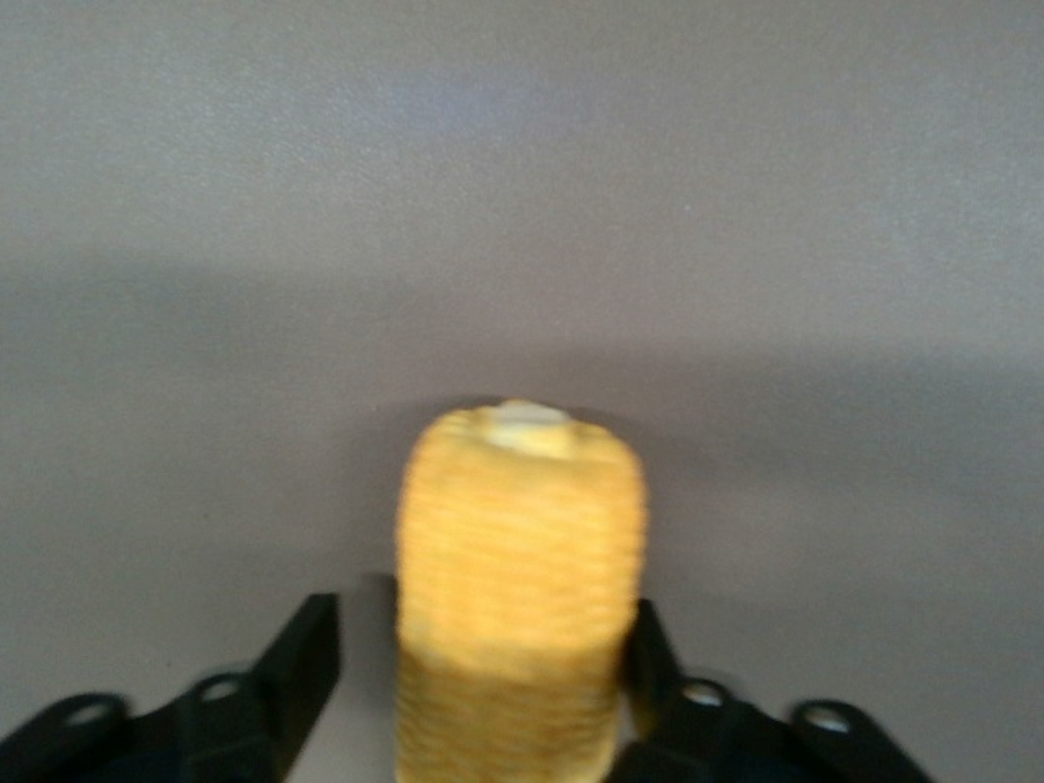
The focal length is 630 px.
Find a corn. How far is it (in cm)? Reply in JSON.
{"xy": [524, 498], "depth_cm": 11.5}
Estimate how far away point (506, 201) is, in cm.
14.4
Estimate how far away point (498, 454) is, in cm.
12.1
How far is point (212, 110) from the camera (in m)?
0.144
